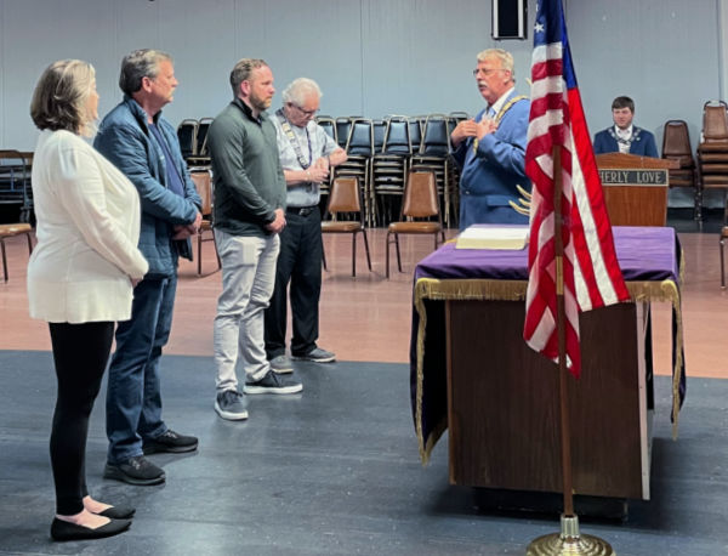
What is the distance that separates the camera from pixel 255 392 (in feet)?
16.4

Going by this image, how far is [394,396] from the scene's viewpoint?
4902 millimetres

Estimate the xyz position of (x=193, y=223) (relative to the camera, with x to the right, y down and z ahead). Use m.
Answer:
(-0.64, -0.20, 3.98)

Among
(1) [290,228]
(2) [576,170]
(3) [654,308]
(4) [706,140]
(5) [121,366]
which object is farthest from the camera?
(4) [706,140]

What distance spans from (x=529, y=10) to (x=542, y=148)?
36.3ft

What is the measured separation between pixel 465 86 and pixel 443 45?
2.07 ft

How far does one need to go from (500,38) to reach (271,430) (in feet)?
30.8

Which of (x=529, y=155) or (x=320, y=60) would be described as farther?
(x=320, y=60)

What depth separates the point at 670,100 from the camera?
13258 mm

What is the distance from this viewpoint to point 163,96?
390 centimetres

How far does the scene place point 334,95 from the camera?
14.4m

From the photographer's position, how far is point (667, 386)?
16.2 ft

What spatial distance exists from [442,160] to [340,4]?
10.0ft

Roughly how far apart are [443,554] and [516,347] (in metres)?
0.68

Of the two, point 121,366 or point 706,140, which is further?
point 706,140

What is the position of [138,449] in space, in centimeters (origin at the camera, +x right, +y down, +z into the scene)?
(-81, 62, 382)

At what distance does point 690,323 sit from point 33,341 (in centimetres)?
394

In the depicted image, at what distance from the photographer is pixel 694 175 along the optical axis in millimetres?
12805

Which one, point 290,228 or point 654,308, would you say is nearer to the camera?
point 290,228

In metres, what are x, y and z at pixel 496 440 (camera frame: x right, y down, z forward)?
(0.42, 0.52, 3.40)

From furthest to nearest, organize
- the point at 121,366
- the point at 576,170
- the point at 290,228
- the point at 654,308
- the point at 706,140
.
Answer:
the point at 706,140
the point at 654,308
the point at 290,228
the point at 121,366
the point at 576,170

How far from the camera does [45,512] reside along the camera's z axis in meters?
3.51

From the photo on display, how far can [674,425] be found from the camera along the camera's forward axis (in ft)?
12.1
